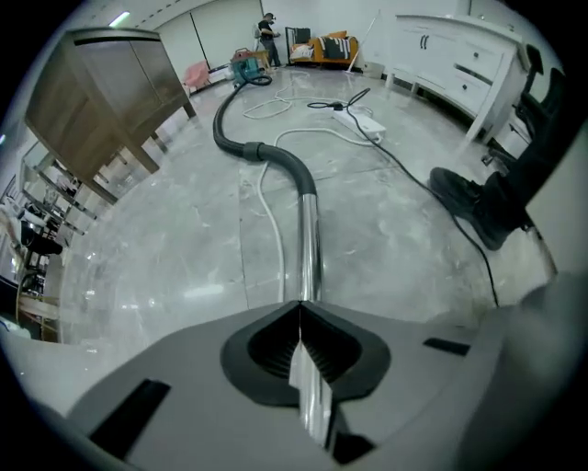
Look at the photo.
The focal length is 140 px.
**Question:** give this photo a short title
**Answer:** vacuuming a shiny floor

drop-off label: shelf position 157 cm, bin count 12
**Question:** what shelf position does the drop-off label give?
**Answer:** the label gives a shelf position of 157 cm.

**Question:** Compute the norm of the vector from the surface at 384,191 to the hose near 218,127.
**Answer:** ~63.7 centimetres

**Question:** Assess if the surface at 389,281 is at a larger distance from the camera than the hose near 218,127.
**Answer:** no

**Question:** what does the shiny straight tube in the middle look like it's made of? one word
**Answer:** metal

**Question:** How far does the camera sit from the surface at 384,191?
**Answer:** ~26.2 centimetres

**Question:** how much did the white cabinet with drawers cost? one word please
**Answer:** unknown

